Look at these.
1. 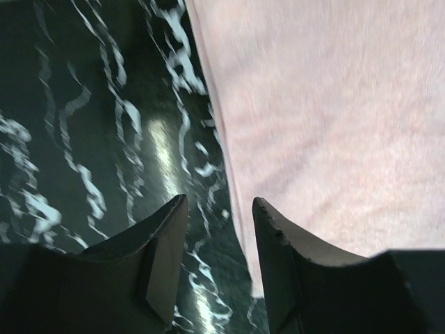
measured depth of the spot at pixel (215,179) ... 25.0 cm.
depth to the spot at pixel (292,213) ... 25.5 cm.
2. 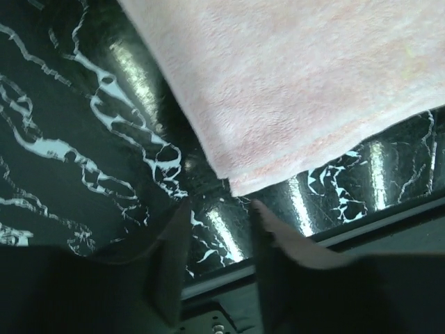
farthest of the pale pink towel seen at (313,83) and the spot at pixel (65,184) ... The spot at pixel (65,184).
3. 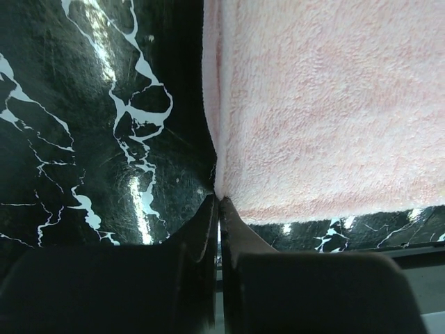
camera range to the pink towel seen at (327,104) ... 13.1 cm.
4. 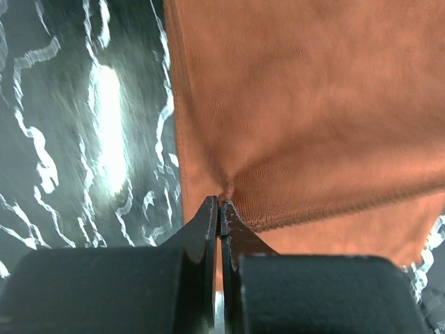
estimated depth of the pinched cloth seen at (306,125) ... 22.3 cm.
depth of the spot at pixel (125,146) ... 21.9 cm.
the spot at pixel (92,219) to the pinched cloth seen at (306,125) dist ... 20.4 cm.
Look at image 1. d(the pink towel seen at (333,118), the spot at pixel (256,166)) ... 7.7 cm.
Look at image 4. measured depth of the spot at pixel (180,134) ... 21.7 cm.
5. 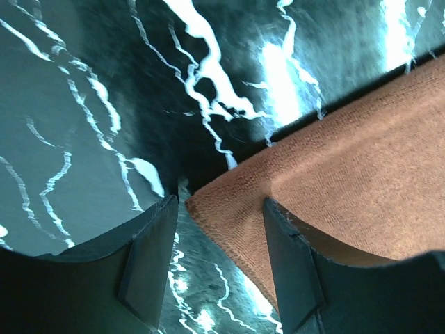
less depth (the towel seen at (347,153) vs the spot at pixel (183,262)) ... The towel seen at (347,153).
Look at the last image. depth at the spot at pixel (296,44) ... 11.9 cm.
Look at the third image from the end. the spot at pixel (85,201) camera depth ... 14.8 cm.
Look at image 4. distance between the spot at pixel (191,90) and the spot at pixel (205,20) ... 4.8 cm.
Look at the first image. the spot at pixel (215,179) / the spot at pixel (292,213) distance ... 7.9 cm.
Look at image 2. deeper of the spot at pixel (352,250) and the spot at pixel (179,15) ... The spot at pixel (352,250).
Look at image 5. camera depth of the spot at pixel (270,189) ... 14.6 cm.
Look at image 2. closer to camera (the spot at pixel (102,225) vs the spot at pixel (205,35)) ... The spot at pixel (205,35).
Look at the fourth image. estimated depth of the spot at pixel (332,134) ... 23.0 cm.
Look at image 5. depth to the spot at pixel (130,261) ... 7.8 cm.
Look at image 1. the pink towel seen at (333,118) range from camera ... 22.7 cm.
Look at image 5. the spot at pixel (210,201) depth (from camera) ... 14.6 cm.
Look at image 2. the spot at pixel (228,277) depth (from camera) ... 28.1 cm.
